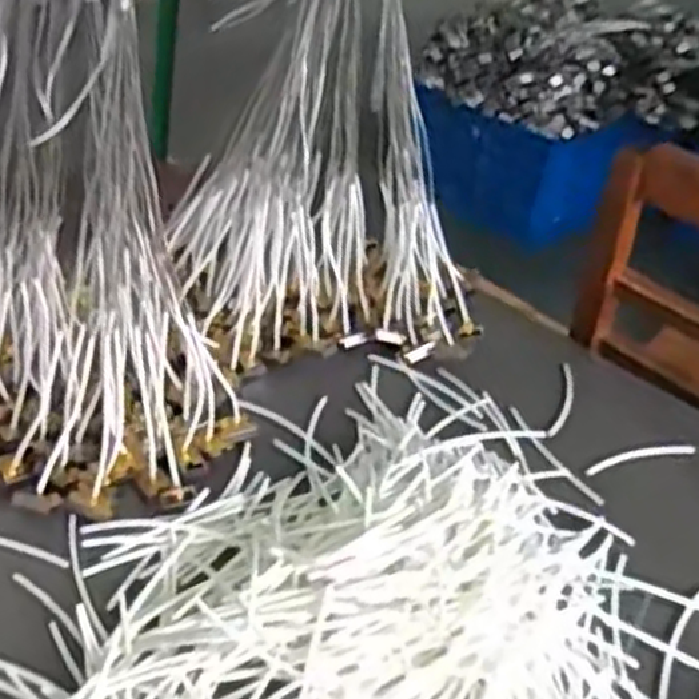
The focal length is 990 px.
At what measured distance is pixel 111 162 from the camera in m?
0.702

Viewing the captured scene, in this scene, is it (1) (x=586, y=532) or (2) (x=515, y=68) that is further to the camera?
(2) (x=515, y=68)

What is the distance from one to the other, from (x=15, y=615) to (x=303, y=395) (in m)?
0.349

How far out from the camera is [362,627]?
698mm

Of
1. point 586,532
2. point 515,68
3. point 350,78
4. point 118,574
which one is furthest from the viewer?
point 515,68

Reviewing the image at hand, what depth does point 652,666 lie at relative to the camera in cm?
76.9

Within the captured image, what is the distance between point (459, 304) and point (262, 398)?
0.813ft

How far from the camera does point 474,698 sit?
2.265 feet

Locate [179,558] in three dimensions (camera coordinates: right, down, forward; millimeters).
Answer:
(-128, 154, 750)

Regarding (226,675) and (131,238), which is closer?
(226,675)

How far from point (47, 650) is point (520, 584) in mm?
339

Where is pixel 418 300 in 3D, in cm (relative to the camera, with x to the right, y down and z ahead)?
(7.0, -5.3, 104.2)

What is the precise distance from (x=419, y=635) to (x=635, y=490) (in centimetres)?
30.7

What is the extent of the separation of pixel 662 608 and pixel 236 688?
34.4 centimetres

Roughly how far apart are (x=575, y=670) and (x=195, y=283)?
1.584 feet

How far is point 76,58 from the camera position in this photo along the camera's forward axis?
721mm

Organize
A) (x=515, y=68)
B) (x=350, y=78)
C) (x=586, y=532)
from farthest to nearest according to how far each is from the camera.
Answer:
(x=515, y=68) > (x=350, y=78) > (x=586, y=532)

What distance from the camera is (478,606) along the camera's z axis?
731mm

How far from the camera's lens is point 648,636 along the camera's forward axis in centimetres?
78.6

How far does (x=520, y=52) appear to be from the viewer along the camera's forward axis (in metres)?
2.646

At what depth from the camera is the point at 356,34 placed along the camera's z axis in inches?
36.07

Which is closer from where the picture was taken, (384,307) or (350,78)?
(350,78)

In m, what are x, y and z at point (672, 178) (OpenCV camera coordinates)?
(0.322, -0.175, 1.022)
